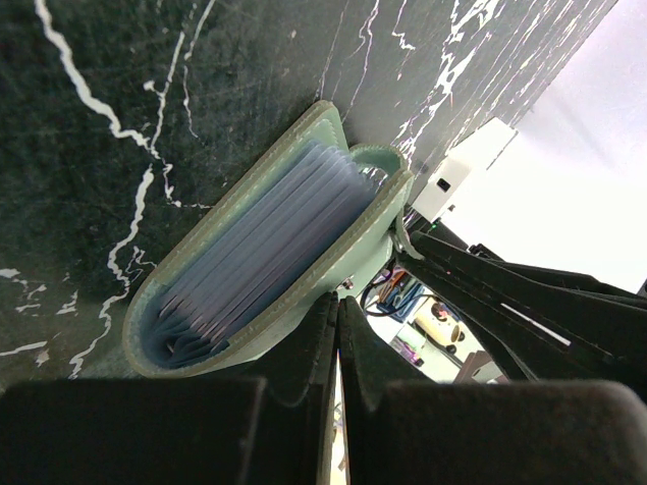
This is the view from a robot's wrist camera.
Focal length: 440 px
In three-dimensional space, how far apart are the surface at (120,308) and the surface at (533,58)? No need to be exact.
Answer:
329mm.
Straight-line distance, the surface at (553,335) to the surface at (258,135)? No need to be exact.
Answer:
95mm.
The surface at (606,378) from the surface at (10,299), distance? No need to be exact.
Answer:
131mm.
Which is the more faraway one, the surface at (553,335) or the surface at (258,135)?
Answer:
The surface at (553,335).
Where along the depth axis is the surface at (10,299), counting from the camera? No need to be exact.
Answer:
71mm.
distance camera the surface at (120,308)
No need to be exact.
Answer:
101mm.
